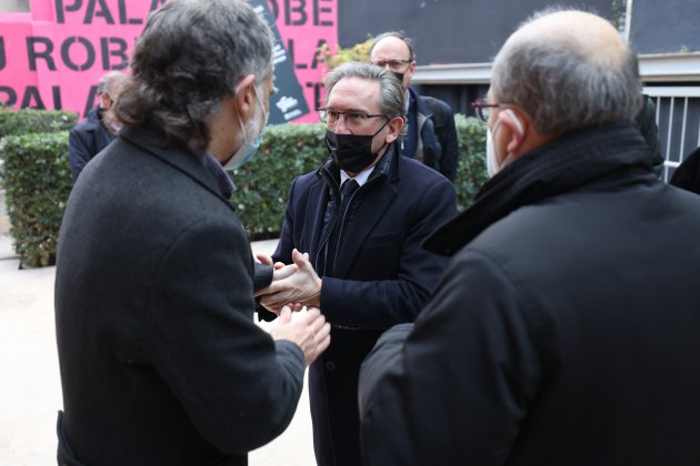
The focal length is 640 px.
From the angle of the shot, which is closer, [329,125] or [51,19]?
[329,125]

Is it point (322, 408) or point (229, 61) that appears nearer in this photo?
point (229, 61)

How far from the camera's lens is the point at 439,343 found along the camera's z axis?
1174 mm

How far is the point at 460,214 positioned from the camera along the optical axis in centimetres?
132

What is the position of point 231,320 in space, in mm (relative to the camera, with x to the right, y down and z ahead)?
(-240, 177, 1296)

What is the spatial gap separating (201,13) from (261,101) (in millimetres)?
251

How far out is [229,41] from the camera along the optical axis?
136 cm

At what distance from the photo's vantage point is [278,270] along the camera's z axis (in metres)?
2.22

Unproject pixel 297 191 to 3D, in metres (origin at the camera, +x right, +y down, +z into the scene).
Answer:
(-0.22, -0.17, 2.60)

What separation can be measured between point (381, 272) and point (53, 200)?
16.9 ft

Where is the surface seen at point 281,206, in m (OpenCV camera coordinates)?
(-0.79, -0.30, 7.35)

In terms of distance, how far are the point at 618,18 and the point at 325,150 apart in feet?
29.6

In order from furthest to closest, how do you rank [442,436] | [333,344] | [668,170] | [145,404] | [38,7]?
[38,7], [668,170], [333,344], [145,404], [442,436]

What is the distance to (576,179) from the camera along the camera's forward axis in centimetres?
121

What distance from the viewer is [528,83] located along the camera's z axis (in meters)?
1.22

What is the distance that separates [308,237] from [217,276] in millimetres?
1235

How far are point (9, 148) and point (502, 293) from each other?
6348 mm

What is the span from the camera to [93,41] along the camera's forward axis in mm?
11086

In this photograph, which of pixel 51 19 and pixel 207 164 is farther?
pixel 51 19

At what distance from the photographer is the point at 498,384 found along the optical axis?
3.69 feet

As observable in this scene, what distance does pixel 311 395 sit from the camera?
254 centimetres

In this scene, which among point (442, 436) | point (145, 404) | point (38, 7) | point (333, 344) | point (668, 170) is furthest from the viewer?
point (38, 7)

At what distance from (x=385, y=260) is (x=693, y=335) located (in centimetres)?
121
